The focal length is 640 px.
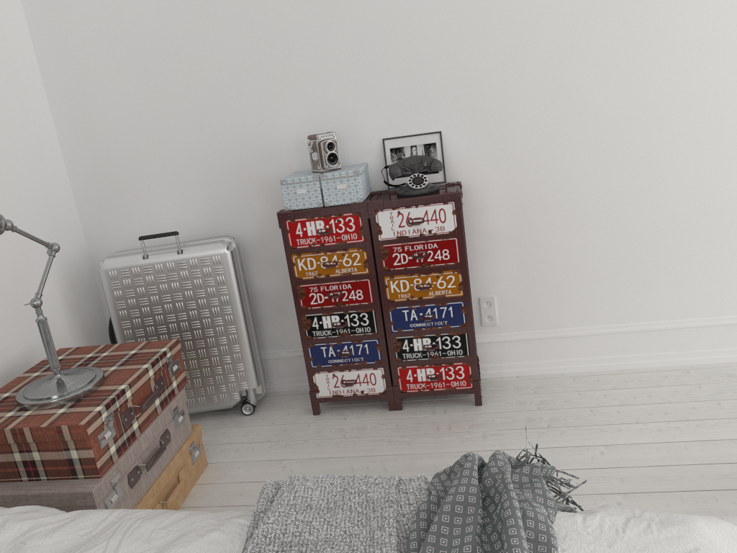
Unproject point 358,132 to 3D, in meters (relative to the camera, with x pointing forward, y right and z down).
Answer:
(2.77, -0.05, -0.63)

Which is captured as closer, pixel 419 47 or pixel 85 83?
pixel 419 47

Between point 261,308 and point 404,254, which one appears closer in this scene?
point 404,254

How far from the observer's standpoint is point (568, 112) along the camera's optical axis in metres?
2.63

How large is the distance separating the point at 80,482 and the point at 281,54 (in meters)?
1.83

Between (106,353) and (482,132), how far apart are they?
1.75 meters

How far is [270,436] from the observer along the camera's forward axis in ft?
9.02

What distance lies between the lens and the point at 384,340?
2731 millimetres

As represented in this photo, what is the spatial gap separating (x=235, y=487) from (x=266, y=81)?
1678 millimetres

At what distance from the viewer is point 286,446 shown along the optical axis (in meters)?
2.65

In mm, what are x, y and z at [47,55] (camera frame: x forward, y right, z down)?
(2861, -1437, -992)

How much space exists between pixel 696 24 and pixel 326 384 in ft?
6.84

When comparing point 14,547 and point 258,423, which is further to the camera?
point 258,423

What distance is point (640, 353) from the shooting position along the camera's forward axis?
2.87m

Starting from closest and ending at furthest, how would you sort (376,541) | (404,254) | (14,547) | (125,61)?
1. (376,541)
2. (14,547)
3. (404,254)
4. (125,61)

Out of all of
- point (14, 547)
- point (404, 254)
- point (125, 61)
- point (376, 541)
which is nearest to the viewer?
point (376, 541)

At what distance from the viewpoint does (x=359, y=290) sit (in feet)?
8.80

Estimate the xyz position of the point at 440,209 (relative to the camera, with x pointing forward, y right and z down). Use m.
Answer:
(2.53, 0.28, -0.26)

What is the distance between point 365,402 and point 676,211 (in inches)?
62.2

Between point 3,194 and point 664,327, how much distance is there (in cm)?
286

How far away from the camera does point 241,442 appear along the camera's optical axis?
274 centimetres

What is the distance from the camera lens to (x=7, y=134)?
265 centimetres

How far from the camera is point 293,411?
294 centimetres
